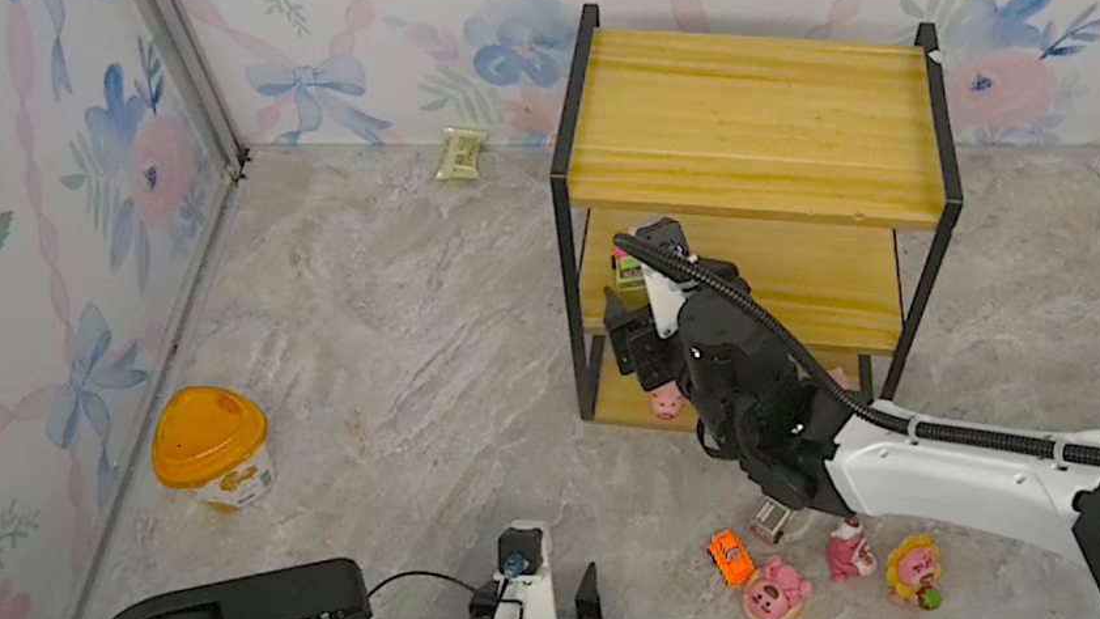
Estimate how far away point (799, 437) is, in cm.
66.4
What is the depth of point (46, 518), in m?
0.886
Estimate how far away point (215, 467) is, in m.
0.854
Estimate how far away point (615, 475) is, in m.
0.957
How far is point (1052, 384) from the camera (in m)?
1.020
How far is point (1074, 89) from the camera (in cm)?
119.2
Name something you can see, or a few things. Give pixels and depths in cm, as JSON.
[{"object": "pink bear sunflower toy", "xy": [916, 569], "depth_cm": 84.7}, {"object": "orange toy truck", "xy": [726, 551], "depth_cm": 88.4}, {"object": "orange lid plastic jar", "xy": [209, 441], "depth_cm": 85.4}, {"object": "wooden three-tier shelf", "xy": [828, 169], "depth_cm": 74.6}, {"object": "pink bear donut toy", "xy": [774, 600], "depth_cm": 84.6}, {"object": "small green packet", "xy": [459, 160], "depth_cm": 119.9}]
